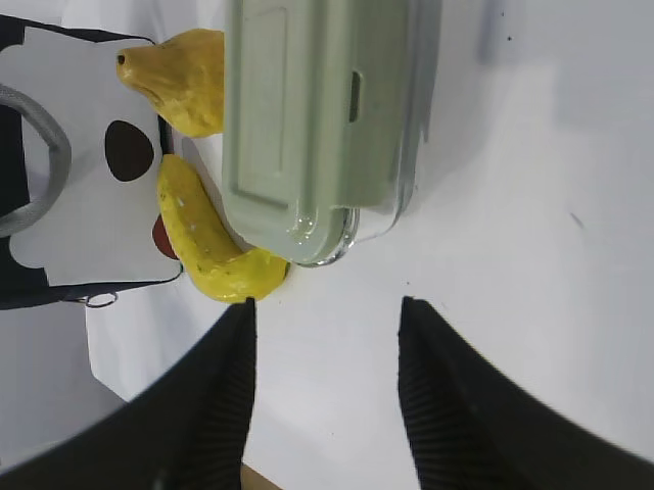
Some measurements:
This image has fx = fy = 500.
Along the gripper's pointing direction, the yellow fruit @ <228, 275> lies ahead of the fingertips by 0.185 meters.
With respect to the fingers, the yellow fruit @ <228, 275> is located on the left.
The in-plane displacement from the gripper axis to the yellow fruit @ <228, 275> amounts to 0.059 meters to the left and 0.090 meters down.
